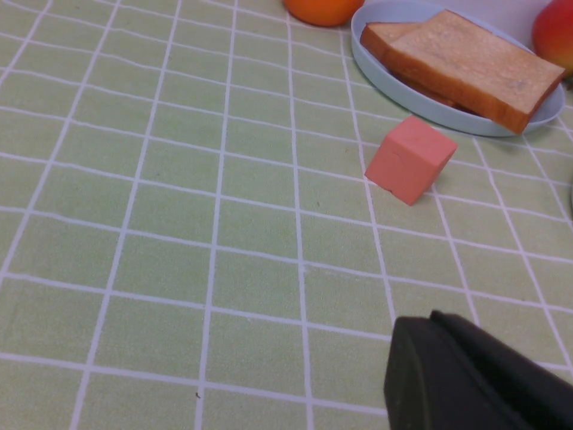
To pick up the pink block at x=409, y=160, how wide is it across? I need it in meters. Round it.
0.04 meters
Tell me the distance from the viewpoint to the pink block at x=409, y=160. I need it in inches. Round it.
13 inches
